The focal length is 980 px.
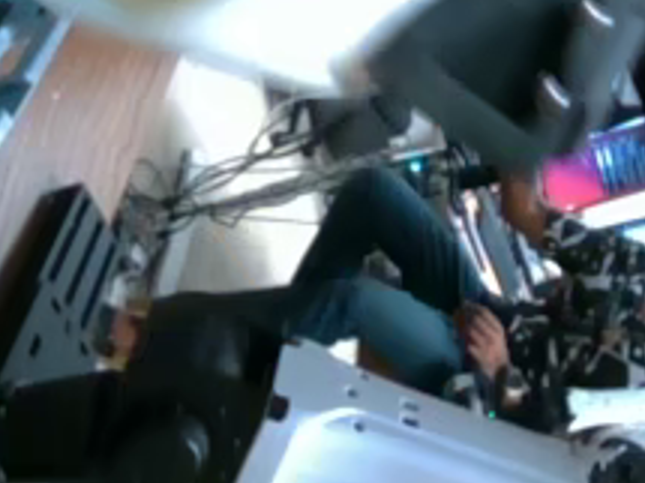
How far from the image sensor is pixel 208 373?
43.8 cm

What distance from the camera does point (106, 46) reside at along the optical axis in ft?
2.536

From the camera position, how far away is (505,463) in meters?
0.464

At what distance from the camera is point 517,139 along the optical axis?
0.240 m

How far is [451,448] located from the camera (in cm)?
46.1

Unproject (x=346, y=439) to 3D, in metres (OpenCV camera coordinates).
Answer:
(0.010, 0.088, 0.450)

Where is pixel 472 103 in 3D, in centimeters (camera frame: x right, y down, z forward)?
(3.5, -3.3, 23.2)

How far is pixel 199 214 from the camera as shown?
2.856m

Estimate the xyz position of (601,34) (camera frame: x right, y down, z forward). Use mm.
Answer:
(69, -51, 240)

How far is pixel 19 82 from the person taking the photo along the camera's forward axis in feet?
1.454

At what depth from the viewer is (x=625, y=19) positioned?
244 mm

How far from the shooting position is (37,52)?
1.521 feet
